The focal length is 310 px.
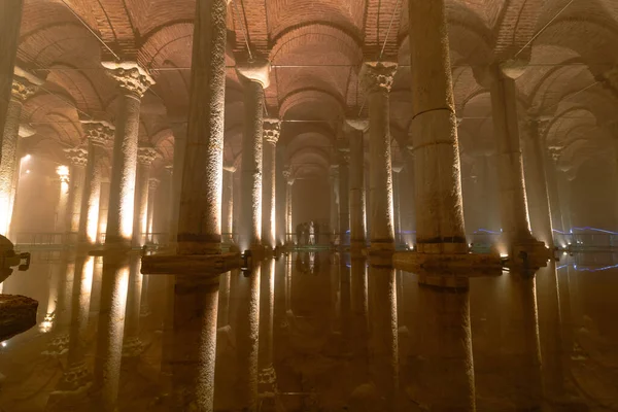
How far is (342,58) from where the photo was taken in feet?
40.8

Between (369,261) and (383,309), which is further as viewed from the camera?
(369,261)

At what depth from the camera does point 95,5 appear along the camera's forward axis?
879cm

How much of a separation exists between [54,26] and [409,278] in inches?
512

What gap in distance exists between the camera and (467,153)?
18031 mm

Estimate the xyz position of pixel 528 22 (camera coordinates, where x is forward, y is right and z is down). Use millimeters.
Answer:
(8445, 5981, -5000)

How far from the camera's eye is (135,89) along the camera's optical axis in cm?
970

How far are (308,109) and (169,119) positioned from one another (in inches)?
293

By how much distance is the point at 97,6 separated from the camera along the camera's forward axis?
8781 millimetres

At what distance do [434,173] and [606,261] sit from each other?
8449 mm

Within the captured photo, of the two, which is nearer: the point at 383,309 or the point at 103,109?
the point at 383,309

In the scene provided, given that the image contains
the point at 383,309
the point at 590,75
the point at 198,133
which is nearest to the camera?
the point at 383,309

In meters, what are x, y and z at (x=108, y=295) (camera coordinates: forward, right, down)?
(3.55, -2.29, 1.02)

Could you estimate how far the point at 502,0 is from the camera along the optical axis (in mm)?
8398

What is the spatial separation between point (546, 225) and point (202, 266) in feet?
38.0

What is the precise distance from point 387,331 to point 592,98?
1689 centimetres

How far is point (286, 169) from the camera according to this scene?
21656 millimetres

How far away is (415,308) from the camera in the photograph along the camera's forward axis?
289 centimetres

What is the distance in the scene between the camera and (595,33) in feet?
30.7

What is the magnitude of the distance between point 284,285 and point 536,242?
735 cm

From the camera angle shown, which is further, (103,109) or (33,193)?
(33,193)

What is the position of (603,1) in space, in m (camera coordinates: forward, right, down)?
(8.62, 8.16, -5.67)

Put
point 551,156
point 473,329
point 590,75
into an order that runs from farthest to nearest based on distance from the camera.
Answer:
1. point 551,156
2. point 590,75
3. point 473,329
